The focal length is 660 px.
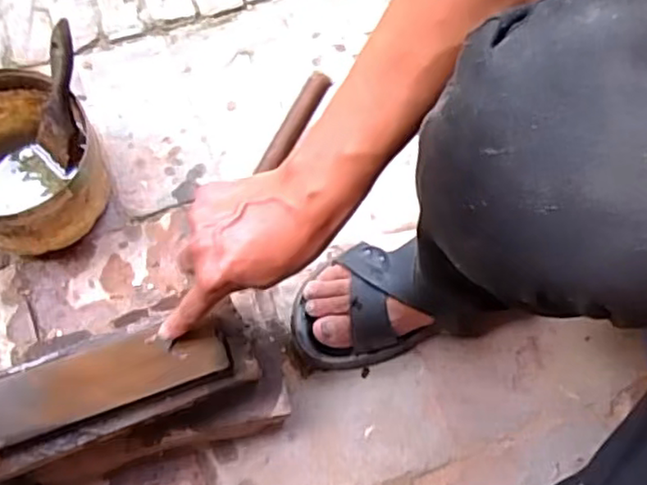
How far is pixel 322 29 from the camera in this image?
31.69 inches

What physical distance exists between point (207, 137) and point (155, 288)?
0.187 meters

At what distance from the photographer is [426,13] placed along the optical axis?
1.254ft

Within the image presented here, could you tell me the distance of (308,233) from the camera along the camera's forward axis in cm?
44.9

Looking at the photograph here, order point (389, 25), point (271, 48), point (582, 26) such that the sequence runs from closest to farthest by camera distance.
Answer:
1. point (582, 26)
2. point (389, 25)
3. point (271, 48)

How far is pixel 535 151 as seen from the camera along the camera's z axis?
0.697 ft

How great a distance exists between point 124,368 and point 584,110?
0.428 metres

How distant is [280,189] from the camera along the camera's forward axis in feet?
1.492

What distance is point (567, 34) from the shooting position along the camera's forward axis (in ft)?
0.723

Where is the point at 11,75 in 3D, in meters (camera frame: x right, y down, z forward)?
(-0.308, -0.165, 0.632)

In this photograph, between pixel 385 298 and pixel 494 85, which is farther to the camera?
pixel 385 298

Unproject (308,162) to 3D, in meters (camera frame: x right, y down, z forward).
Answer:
(-0.010, -0.054, 0.445)

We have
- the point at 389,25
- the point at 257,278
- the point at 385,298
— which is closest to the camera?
the point at 389,25

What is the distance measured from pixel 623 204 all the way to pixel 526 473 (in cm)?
52.6

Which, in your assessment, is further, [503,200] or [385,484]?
[385,484]

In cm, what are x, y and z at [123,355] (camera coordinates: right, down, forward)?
(-16.5, 9.4, 53.2)

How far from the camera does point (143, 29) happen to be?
78.2cm

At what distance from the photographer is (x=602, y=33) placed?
8.41 inches

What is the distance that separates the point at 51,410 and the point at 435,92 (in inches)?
14.76

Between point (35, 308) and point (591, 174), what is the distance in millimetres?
595

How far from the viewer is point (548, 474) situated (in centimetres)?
66.3

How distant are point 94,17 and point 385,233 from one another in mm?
436

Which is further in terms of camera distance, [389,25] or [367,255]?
[367,255]
